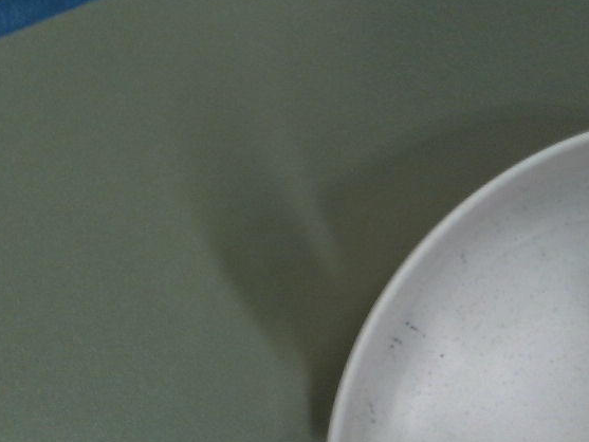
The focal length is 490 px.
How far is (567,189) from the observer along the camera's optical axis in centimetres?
15.4

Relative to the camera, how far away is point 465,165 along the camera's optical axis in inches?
6.47

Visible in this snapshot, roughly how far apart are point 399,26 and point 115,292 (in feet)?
0.399

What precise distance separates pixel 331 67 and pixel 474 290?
8.5 cm

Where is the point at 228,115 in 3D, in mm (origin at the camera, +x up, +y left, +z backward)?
(32, 20, -151)

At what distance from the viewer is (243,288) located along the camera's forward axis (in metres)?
0.158

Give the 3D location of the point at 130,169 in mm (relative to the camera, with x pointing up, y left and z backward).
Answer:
(15, 49, -148)

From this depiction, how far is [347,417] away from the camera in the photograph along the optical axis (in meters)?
0.152

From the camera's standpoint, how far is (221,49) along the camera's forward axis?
148 millimetres

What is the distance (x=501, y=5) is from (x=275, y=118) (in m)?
0.083

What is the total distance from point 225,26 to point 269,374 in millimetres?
111

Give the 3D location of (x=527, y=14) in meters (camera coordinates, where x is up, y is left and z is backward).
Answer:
(0.068, -0.077, -0.162)

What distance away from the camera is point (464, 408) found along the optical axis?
162 millimetres

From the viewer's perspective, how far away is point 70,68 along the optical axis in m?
0.142

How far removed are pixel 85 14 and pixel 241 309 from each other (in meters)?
0.100

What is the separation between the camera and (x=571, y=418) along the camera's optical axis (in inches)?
6.53

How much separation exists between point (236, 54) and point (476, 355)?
0.123 metres

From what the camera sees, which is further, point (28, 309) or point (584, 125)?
point (584, 125)

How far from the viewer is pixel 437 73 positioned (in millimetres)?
159

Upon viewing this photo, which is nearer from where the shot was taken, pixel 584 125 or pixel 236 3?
pixel 236 3
